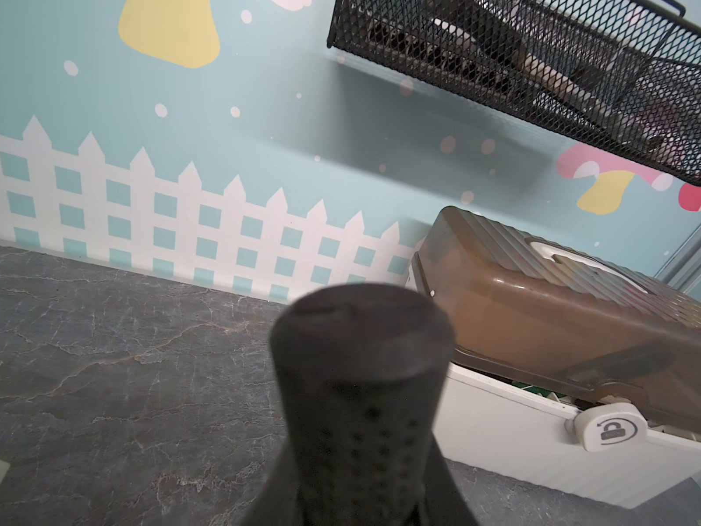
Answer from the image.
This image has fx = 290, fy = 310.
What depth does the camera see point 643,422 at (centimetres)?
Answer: 24.7 cm
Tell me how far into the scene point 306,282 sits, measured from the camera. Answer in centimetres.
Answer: 49.5 cm
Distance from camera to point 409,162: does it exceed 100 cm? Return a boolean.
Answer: false
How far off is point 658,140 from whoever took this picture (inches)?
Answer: 9.8 in
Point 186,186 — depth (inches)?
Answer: 16.0 in
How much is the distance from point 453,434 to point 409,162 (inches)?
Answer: 12.5 in
